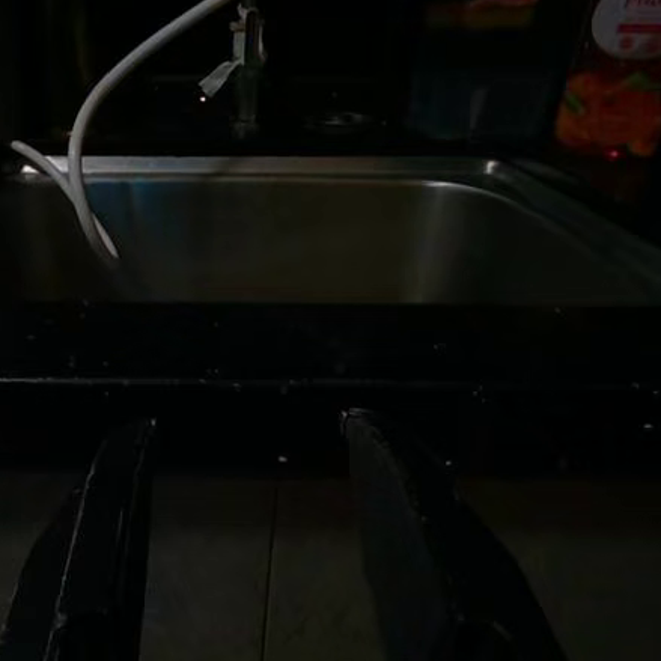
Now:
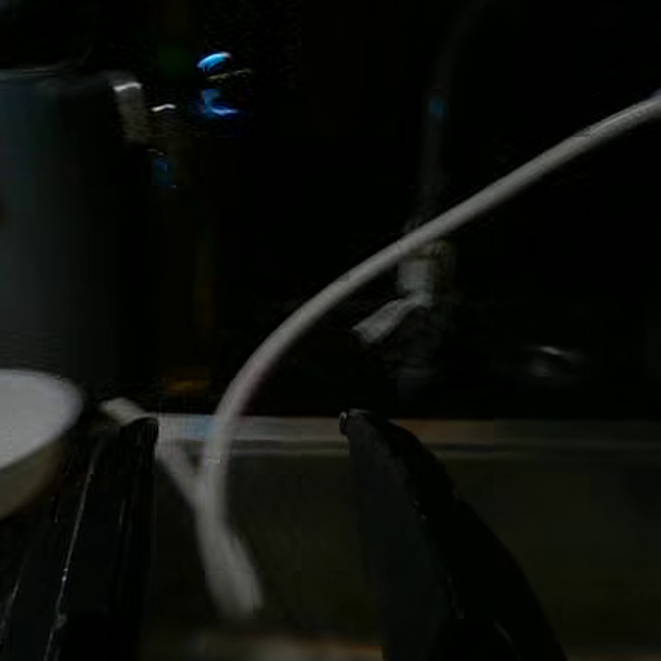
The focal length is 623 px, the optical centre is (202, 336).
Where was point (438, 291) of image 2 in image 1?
[252, 50]
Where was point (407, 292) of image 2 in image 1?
[235, 57]
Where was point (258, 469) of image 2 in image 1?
[127, 190]
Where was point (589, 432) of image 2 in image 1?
[359, 164]
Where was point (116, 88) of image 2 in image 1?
out of view
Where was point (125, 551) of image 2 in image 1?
on the gripper
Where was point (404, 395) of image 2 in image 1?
[236, 141]
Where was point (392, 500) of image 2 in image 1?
on the gripper
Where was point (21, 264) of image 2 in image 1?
out of view
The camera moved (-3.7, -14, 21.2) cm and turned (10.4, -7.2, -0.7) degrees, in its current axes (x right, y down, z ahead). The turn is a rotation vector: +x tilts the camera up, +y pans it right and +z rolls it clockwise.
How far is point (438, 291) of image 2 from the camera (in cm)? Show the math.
Match in image 1: (252, 50)
Lens distortion: small
With the camera's turn undone = (252, 50) rotated by (-10.4, 7.2, 0.7) degrees = (329, 175)
Shift in y = 175 - 291 = -116 px
Pixels from centre = 175 - 336 = -161 px
Depth = (focal length × move down - pixels from centre × move ahead) / shift = (623 × (-14) - (-161) × 21.2) / (-116) = (-8722 - (-3413.2)) / (-116) = -5308.8 / (-116) = 45.8 cm
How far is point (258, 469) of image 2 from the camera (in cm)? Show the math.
Match in image 1: (127, 190)
Lens distortion: small
With the camera's turn undone = (127, 190) rotated by (-10.4, 7.2, 0.7) degrees = (208, 306)
Shift in y = 306 - 469 = -163 px
Pixels from centre = 306 - 336 = -30 px
Depth = (focal length × move down - pixels from centre × move ahead) / shift = (623 × (-14) - (-30) × 21.2) / (-163) = (-8722 - (-636)) / (-163) = -8086 / (-163) = 49.6 cm
